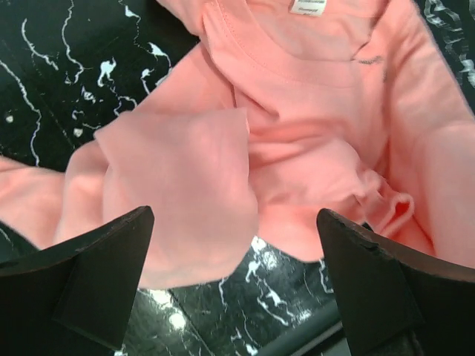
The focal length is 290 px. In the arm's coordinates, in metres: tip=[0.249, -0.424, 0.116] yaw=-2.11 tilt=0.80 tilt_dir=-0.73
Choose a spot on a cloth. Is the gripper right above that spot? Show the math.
Cloth: pixel (292, 115)
Spot straight below the gripper: (224, 206)
Offset right in the image ≈ 0.055 m
Offset up in the image ≈ 0.063 m
Image right, in the arm's axes = (cos(yaw), sin(yaw)) = (cos(-2.11), sin(-2.11)) = (-0.513, -0.858)
Image up, in the arm's axes = (-sin(yaw), cos(yaw)) = (0.858, -0.513)
Move = offset right × image right + offset up × image up = 0.055 × (-0.513, -0.858) + 0.063 × (0.858, -0.513) = (0.026, -0.080) m
Goal = tip + move = (0.249, -0.424) + (0.026, -0.080) = (0.275, -0.504) m
Distance to move = √(0.026² + (-0.080)²) = 0.084 m
Lined up (within 0.02 m)? 0.084 ≥ 0.02, so no
